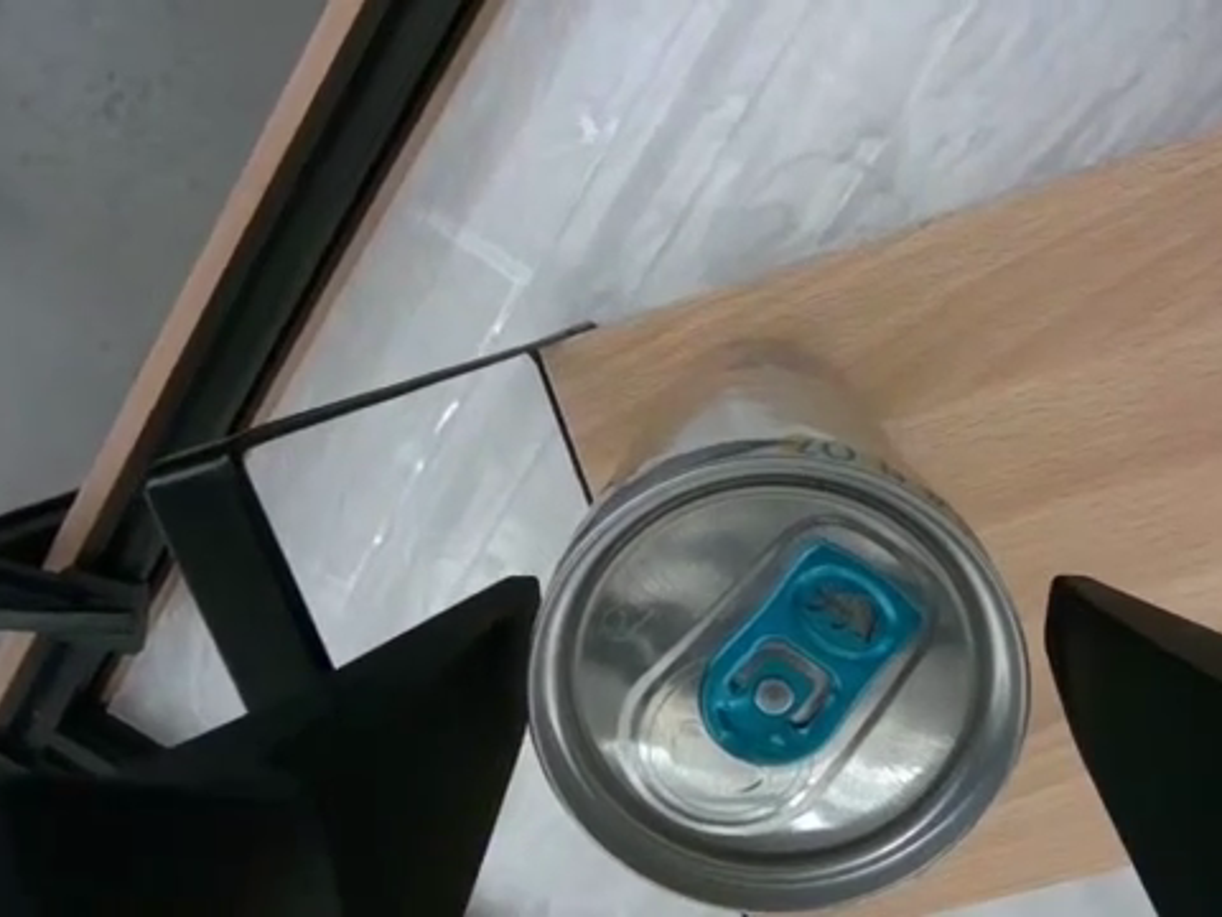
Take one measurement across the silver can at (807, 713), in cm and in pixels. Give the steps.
Real span ≈ 4.9 cm
Edges: (609, 491), (936, 858)
Span in the image = sqrt((936 - 609)^2 + (858 - 491)^2) = 492 px
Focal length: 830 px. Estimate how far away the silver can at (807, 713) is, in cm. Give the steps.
Distance = focal length * real span / span in the image = 830 * 4.9 / 492 = 8.3 cm
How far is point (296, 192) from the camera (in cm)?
22.9
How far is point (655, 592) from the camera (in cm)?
7.9
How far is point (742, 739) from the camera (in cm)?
7.9
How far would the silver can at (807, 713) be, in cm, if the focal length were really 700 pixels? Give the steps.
Distance = focal length * real span / span in the image = 700 * 4.9 / 492 = 7.0 cm
